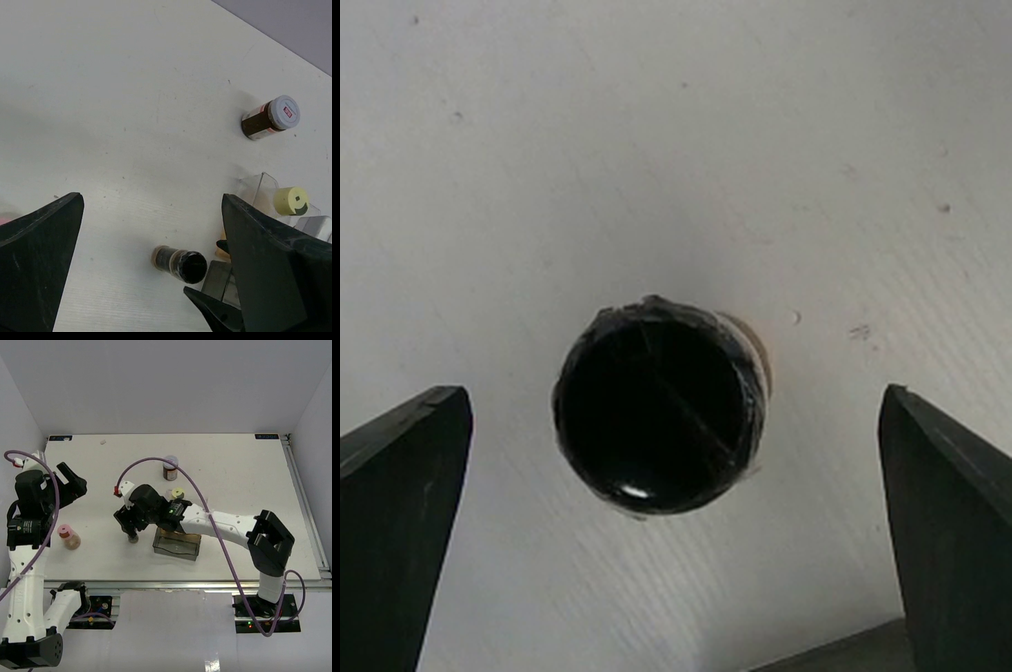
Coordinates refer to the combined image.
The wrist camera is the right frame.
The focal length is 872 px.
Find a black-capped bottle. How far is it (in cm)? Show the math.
Position in the image: (657, 417)
Edges: (630, 511), (688, 304)
Apparent size = √((688 - 630)² + (511 - 304)²) = 215 px
True size ≈ 4.1 cm
Depth = focal length · true size / apparent size = 872 · 4.1 / 215 = 16.6 cm
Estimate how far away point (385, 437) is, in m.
0.12
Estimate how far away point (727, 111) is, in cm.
26.8
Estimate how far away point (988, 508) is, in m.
0.09
